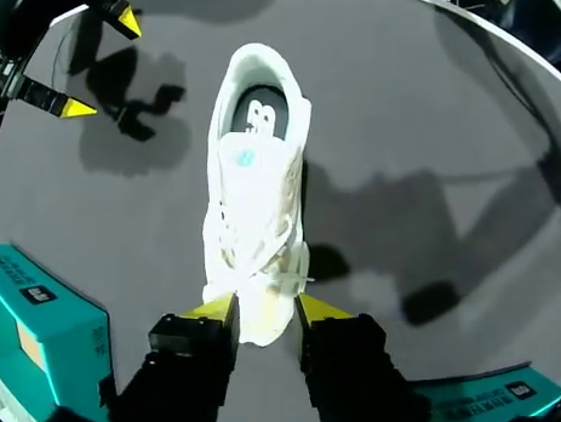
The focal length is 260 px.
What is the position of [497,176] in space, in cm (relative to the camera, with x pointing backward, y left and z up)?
(-26.6, -31.0, 4.6)

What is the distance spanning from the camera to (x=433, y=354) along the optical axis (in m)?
0.266

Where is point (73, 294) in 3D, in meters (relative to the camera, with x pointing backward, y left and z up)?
(-0.308, 0.344, -0.143)

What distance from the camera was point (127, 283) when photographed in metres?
0.305

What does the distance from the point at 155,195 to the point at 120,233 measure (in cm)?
8.0

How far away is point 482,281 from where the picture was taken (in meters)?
0.263

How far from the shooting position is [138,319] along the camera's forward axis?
302mm

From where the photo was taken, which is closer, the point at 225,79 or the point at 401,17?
the point at 225,79

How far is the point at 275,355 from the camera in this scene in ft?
0.934

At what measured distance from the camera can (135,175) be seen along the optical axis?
30.9 cm

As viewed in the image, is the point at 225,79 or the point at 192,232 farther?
the point at 192,232

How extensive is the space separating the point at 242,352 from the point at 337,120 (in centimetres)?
30.9

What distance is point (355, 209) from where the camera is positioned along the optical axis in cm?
28.4

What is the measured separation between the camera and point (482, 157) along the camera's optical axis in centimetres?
26.9

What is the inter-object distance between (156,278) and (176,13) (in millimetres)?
428

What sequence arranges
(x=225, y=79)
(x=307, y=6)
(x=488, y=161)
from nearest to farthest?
(x=225, y=79), (x=488, y=161), (x=307, y=6)

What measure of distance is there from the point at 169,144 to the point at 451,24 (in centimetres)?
50.0

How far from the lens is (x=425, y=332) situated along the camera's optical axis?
26.9 centimetres

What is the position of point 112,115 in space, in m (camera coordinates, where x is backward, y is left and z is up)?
(-0.318, 0.264, 0.146)

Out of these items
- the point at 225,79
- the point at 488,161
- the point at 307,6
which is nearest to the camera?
the point at 225,79

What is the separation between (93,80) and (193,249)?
36.4cm

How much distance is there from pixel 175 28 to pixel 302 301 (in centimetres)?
43.7

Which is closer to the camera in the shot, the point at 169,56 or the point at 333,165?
the point at 333,165
